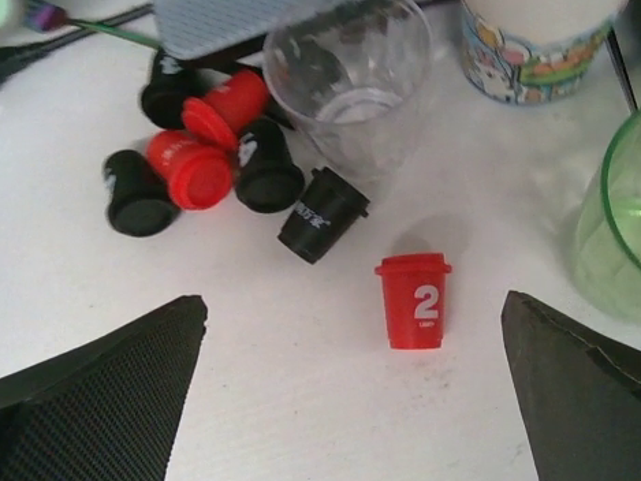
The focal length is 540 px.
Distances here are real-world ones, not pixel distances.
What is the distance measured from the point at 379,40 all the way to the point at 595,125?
12.5cm

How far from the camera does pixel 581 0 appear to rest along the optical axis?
0.668ft

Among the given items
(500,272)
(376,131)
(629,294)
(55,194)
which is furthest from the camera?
(55,194)

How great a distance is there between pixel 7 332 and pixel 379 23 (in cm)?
25.8

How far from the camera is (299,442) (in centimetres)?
25.8

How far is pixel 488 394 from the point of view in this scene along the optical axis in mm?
249

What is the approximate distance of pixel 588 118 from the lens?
282mm

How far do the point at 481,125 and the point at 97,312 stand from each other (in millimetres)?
234

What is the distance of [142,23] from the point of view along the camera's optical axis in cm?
35.4

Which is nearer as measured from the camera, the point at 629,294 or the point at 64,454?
the point at 64,454

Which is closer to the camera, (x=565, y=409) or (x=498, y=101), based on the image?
(x=565, y=409)

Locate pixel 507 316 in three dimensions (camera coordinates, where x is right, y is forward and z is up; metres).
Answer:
(0.051, 0.143, -0.021)

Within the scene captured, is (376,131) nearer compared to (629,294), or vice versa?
(629,294)

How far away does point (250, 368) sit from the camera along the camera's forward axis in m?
0.273

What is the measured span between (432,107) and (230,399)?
0.191 metres

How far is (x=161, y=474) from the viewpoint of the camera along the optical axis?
12.3 cm

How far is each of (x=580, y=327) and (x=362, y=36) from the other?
7.73 inches

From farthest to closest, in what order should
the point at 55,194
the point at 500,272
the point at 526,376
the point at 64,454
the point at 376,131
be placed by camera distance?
1. the point at 55,194
2. the point at 500,272
3. the point at 376,131
4. the point at 526,376
5. the point at 64,454

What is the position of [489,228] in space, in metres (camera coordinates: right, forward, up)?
(0.088, 0.273, 0.006)

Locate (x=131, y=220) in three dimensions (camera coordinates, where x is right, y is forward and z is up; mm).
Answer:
(-98, 287, 10)

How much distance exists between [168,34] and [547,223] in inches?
8.67

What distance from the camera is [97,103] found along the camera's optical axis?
34.3 centimetres

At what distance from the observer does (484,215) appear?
0.276 metres
